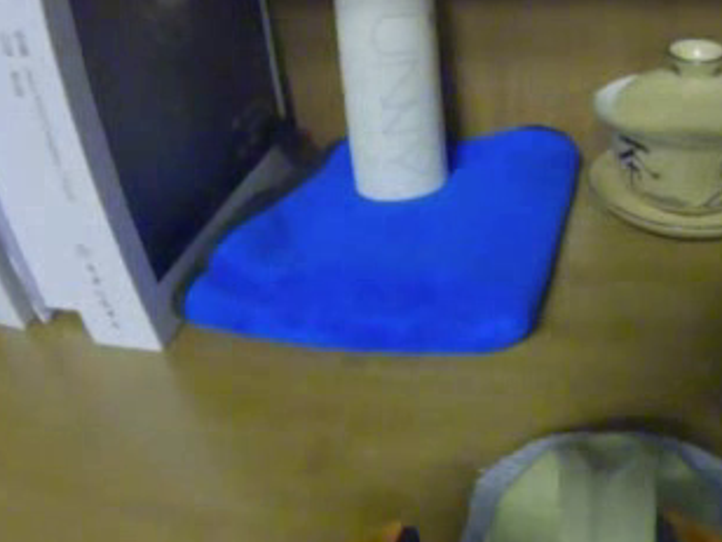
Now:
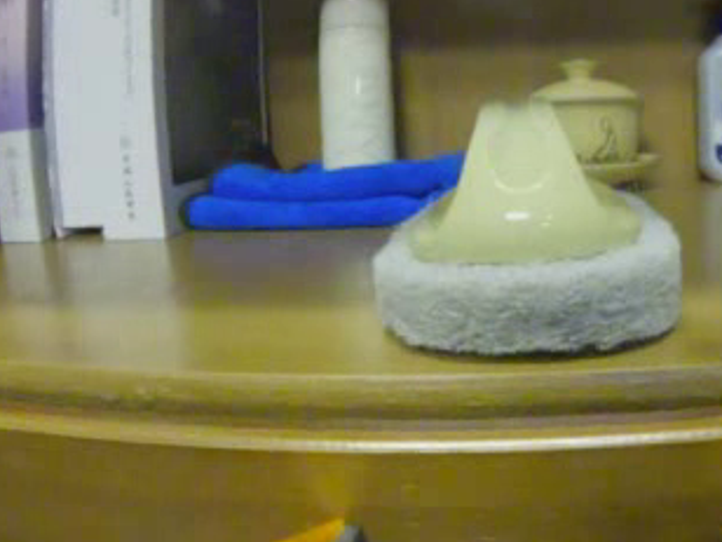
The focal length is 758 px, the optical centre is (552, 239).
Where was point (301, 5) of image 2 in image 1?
out of view
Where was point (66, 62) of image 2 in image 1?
out of view
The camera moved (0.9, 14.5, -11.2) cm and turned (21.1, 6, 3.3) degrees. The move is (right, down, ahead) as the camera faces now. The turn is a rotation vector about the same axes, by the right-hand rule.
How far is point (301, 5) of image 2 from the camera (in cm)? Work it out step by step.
Same point in image 1: out of view, so can't triangulate
Depth ≈ 45.6 cm
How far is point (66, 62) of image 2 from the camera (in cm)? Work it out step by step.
Same point in image 1: out of view, so can't triangulate
Depth ≈ 29.9 cm
